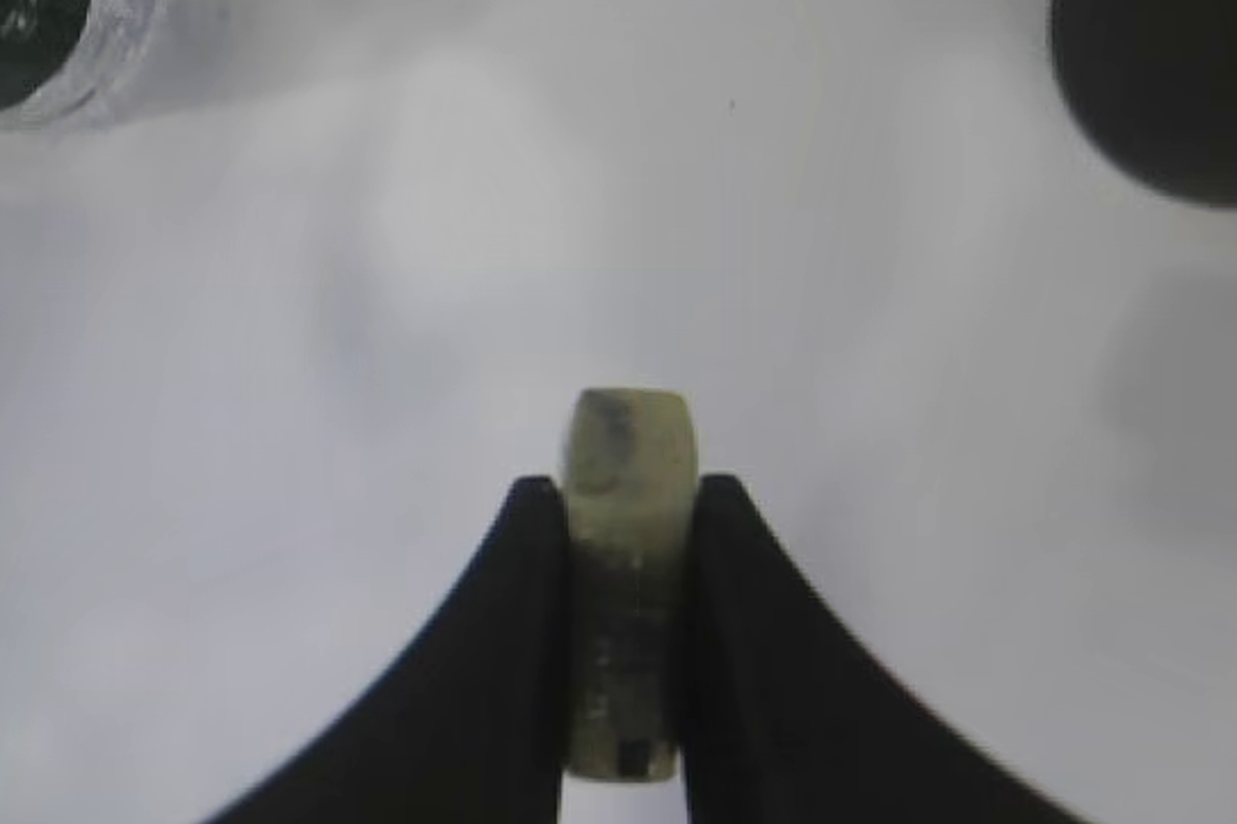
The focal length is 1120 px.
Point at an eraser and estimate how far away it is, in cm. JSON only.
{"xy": [626, 548], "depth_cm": 10.2}
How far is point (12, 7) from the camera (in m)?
0.21
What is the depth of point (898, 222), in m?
0.25
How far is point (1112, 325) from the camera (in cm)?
24.8
